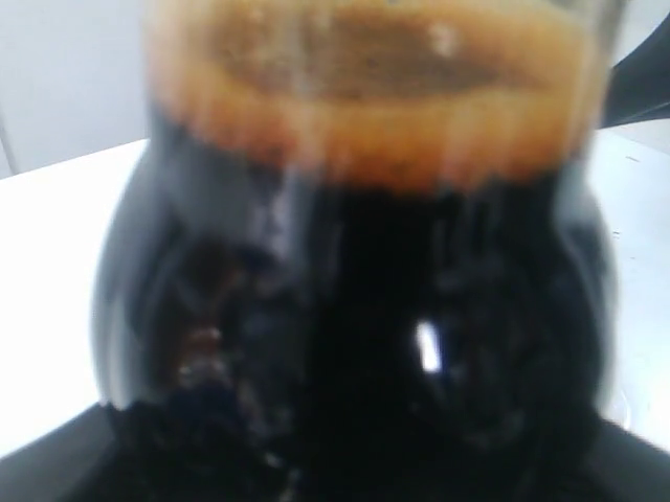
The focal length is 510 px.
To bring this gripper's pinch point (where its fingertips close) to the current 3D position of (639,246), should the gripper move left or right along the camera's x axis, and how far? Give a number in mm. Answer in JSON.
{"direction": "right", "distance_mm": 264}

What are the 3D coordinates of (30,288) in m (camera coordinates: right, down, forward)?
(-0.215, 0.043, 0.370)

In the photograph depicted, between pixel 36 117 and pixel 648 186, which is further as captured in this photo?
pixel 36 117

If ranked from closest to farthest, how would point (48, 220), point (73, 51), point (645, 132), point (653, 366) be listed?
point (653, 366) → point (48, 220) → point (645, 132) → point (73, 51)

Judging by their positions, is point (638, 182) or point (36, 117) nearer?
point (638, 182)

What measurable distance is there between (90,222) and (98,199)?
0.035 m

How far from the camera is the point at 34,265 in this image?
1.281 ft

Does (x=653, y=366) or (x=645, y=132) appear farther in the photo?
(x=645, y=132)

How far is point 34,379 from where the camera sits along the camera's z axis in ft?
1.019

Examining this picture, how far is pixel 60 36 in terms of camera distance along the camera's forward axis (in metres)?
0.786

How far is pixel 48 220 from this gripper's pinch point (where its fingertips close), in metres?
0.396

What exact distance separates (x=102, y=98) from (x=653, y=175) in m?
0.818

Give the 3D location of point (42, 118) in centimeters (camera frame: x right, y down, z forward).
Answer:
(-46.6, -17.5, 83.4)

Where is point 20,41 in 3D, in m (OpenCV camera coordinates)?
(-0.454, -0.271, 0.755)

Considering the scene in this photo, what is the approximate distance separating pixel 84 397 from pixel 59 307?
83 mm

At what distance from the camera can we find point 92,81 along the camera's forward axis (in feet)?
2.800

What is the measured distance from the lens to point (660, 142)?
63.0 cm

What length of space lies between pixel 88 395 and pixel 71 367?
26 millimetres

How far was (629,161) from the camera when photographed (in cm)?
58.2

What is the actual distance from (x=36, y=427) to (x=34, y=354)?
0.056 meters

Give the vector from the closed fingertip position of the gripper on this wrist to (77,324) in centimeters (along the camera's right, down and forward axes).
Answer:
(-17.2, 3.3, 22.7)

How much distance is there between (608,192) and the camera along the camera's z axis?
0.523m

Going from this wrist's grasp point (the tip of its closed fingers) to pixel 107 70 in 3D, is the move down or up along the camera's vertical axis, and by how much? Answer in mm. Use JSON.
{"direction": "up", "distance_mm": 292}

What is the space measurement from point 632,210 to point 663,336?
171 mm

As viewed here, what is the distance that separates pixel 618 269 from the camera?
1.396ft

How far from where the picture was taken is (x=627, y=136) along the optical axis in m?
0.643

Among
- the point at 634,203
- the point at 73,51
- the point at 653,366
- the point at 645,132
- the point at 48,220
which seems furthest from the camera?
the point at 73,51
